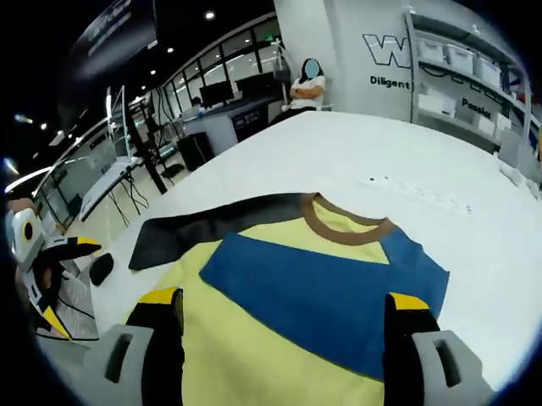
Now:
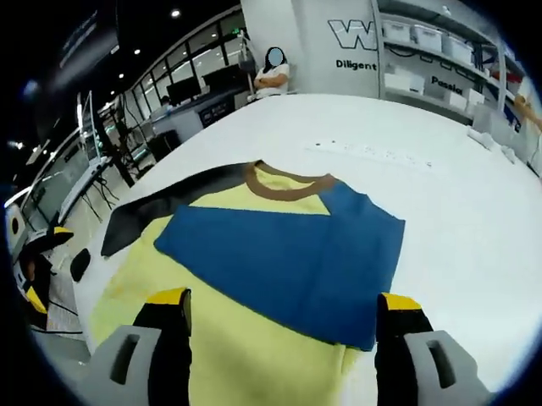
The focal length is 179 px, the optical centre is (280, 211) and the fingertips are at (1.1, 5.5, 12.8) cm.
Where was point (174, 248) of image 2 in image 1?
[223, 281]
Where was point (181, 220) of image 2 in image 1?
[230, 250]
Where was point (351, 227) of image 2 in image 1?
[405, 278]
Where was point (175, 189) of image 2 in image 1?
[221, 212]
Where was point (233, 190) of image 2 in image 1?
[289, 224]
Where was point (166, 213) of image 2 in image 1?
[211, 238]
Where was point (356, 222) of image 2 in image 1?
[411, 272]
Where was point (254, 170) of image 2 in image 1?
[312, 204]
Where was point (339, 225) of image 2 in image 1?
[395, 275]
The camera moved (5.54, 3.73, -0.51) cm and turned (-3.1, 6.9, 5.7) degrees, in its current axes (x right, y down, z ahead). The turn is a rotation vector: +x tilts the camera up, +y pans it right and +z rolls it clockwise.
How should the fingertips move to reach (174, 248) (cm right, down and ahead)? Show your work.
Match in image 1: (223, 281)
Lens distortion: too large to triangulate
Depth by eye ≈ 20.4 cm
Right of the camera ≈ -14.1 cm
Down from the camera ≈ 4.9 cm
From the fingertips = (right, down, depth) - fingertips = (-14.1, 4.9, 20.4) - (1.1, 5.5, 12.8) = (-15.2, -0.6, 7.6) cm
Is that point where the fingertips would close? no
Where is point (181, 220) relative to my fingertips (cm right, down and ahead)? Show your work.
Match in image 1: (230, 250)
Lens distortion: too large to triangulate
Depth by eye ≈ 23.9 cm
Right of the camera ≈ -14.8 cm
Down from the camera ≈ 1.4 cm
From the fingertips = (right, down, depth) - fingertips = (-14.8, 1.4, 23.9) - (1.1, 5.5, 12.8) = (-15.9, -4.1, 11.1) cm
Is that point where the fingertips would close? no
